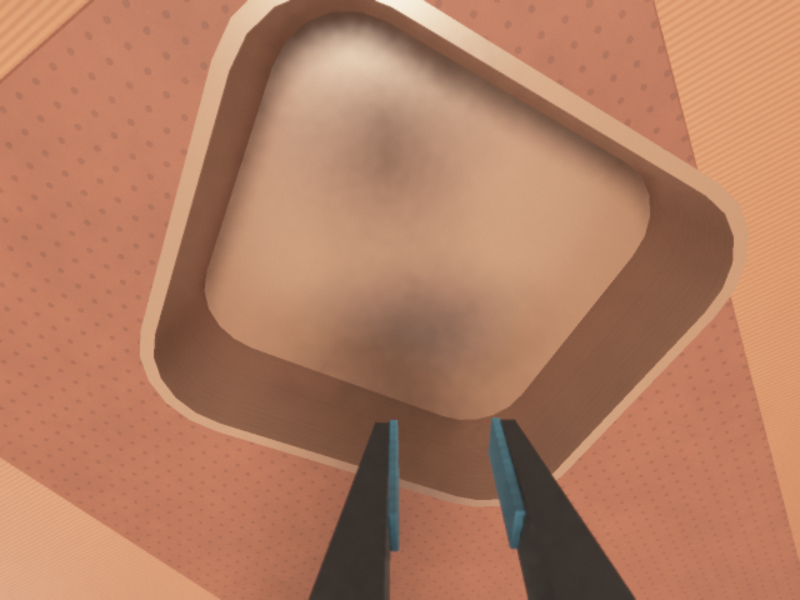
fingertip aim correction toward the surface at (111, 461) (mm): left by 229, down by 174
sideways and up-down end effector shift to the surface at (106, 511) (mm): left by 251, down by 232
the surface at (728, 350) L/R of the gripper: right
